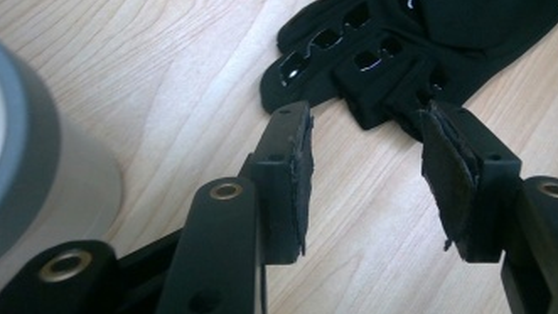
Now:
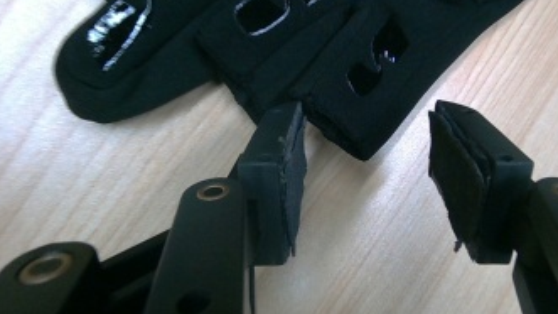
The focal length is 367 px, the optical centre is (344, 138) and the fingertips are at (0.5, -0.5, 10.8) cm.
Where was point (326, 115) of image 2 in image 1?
[404, 116]
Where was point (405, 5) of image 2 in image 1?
[445, 59]
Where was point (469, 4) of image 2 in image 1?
[483, 59]
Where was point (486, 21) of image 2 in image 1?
[494, 69]
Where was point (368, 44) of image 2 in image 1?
[425, 79]
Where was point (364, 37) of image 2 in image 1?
[423, 75]
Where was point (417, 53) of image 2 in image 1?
[453, 85]
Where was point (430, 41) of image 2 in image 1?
[461, 79]
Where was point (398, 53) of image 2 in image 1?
[443, 85]
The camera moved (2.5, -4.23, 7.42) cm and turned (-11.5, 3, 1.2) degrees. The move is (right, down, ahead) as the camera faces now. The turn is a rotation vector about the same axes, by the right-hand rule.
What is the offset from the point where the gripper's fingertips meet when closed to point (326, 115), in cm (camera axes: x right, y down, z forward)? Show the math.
Match in image 1: (404, 116)
Lens distortion: small
With the camera's turn undone = (404, 116) rotated by (11.5, -3, -1.2) degrees = (385, 39)
Shift in y = 39 - 115 = -76 px
Pixels from centre = 39 - 138 = -99 px
Depth = (focal length * move down - pixels from centre * move ahead) / shift = (367 * (-4.23) - (-99) * 7.42) / (-76) = (-1552.41 - (-734.58)) / (-76) = -817.83 / (-76) = 10.8 cm
Right of the camera = (x - centre x) * depth / focal length = (326 - 344) * 10.8 / 367 = -0.5 cm
Down from the camera = (y - centre y) * depth / focal length = (115 - 138) * 10.8 / 367 = -0.7 cm
Offset = (right, down, depth) - fingertips = (-0.5, -0.7, 10.8) - (0.5, -0.5, 10.8) = (-1.0, -0.2, 0.0) cm
Between the fingers? yes
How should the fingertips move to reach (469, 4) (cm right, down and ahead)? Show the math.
Match in image 1: (483, 59)
Lens distortion: small
With the camera's turn undone = (483, 59) rotated by (11.5, -3, -1.2) degrees = (467, -23)
Shift in y = -23 - 4 = -27 px
Pixels from centre = -23 - 138 = -161 px
Depth = (focal length * move down - pixels from centre * move ahead) / shift = (367 * (-4.23) - (-161) * 7.42) / (-27) = (-1552.41 - (-1194.62)) / (-27) = -357.79 / (-27) = 13.3 cm
Right of the camera = (x - centre x) * depth / focal length = (469 - 344) * 13.3 / 367 = 4.5 cm
Down from the camera = (y - centre y) * depth / focal length = (4 - 138) * 13.3 / 367 = -4.9 cm
Offset = (right, down, depth) - fingertips = (4.5, -4.9, 13.3) - (0.5, -0.5, 10.8) = (4.0, -4.4, 2.5) cm
Between the fingers? no
